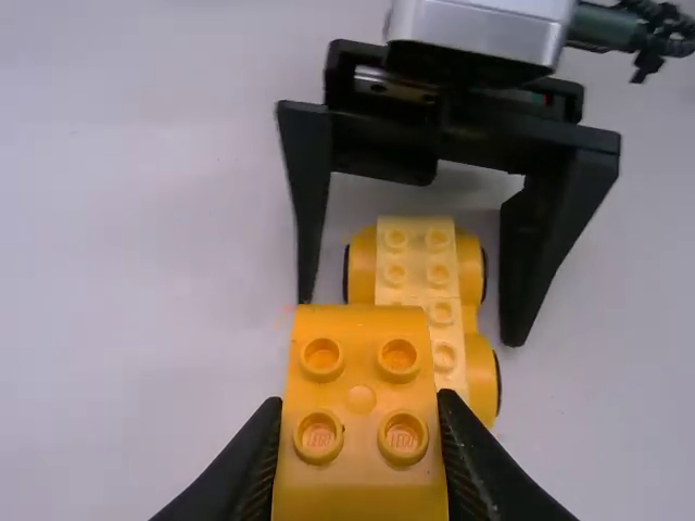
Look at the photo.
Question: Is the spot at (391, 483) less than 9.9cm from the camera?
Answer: Yes

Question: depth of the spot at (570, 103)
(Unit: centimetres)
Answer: 16.0cm

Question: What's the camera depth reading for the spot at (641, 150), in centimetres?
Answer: 24.3cm

